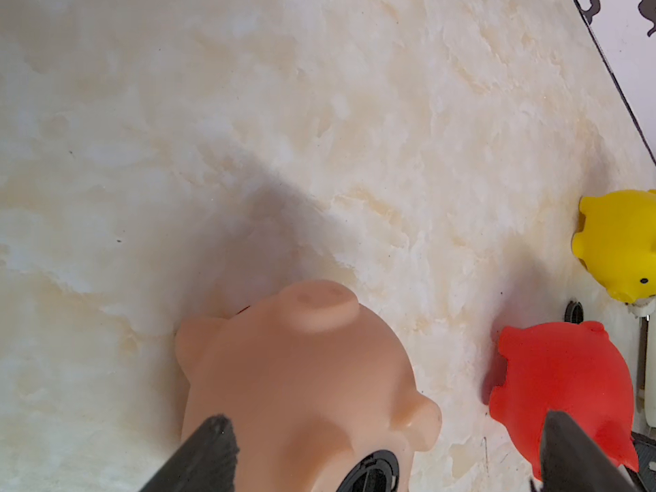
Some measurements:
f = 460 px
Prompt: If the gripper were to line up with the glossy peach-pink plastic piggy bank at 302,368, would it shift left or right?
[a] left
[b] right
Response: a

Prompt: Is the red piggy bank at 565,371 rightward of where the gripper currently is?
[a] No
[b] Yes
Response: b

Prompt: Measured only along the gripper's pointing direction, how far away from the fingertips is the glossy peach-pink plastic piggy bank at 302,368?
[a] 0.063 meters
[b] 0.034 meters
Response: a

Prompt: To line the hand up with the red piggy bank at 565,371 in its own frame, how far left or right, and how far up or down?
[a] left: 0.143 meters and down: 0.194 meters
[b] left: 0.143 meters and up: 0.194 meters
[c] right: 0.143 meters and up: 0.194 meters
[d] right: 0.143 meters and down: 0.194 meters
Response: d

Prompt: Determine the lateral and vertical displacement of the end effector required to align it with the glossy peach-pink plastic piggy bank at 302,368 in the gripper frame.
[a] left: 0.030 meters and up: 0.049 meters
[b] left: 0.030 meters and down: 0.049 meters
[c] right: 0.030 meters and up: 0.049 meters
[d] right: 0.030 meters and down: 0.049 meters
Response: b

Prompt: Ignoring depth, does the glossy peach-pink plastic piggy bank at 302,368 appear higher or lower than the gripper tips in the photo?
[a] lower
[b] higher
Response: b

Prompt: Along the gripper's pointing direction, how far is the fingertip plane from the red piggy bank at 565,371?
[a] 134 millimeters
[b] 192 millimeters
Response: b

